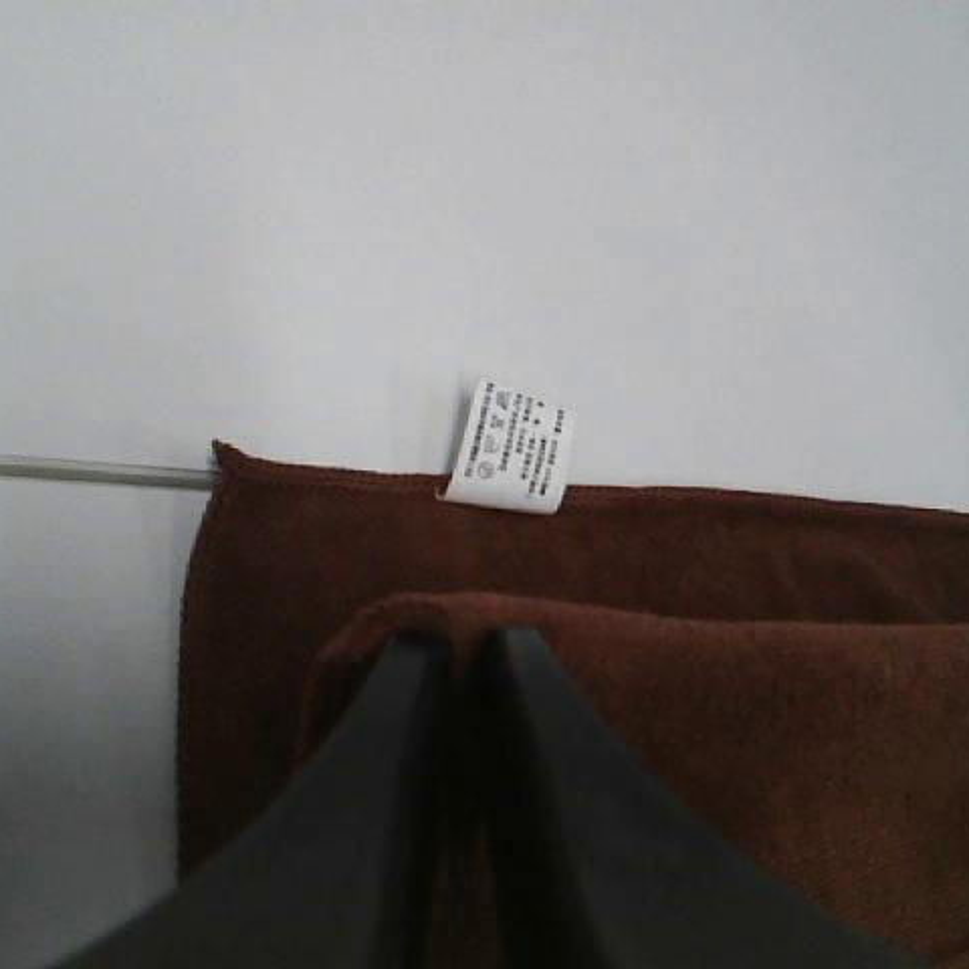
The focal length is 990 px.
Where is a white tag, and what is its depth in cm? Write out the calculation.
Position in the image: (509, 447)
Endpoints: (498, 510), (532, 393)
Apparent size = √((532 - 498)² + (510 - 393)²) = 122 px
Physical size ≈ 2.9 cm
Depth = focal length × physical size / apparent size = 990 × 2.9 / 122 = 23.5 cm
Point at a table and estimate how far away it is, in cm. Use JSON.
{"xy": [11, 465], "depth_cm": 18.6}
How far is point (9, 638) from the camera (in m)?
0.17
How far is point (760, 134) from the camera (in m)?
0.34
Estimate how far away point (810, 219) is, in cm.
33.2
